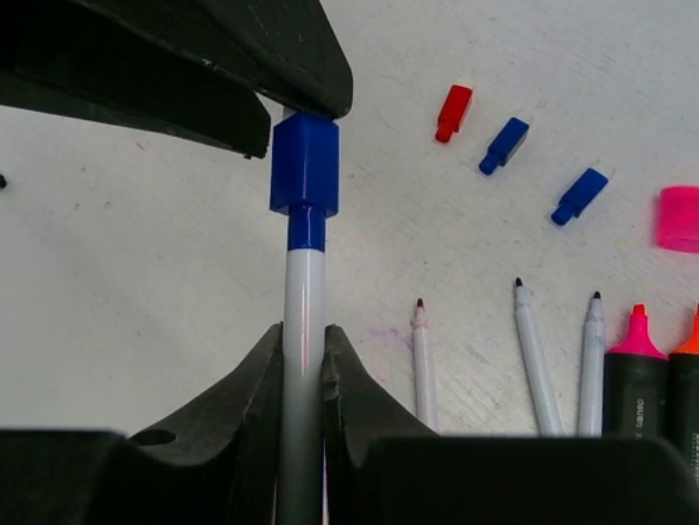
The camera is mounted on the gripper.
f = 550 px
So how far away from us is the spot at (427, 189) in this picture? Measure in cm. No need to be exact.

I'd say 32 cm.

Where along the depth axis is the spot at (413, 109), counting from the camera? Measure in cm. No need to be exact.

Looks like 34 cm.

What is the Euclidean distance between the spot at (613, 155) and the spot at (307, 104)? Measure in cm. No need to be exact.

They're about 24 cm apart.

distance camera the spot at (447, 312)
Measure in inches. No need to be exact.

I'd estimate 11 in.

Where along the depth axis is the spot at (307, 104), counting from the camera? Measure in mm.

Roughly 126 mm.

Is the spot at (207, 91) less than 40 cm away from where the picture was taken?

yes

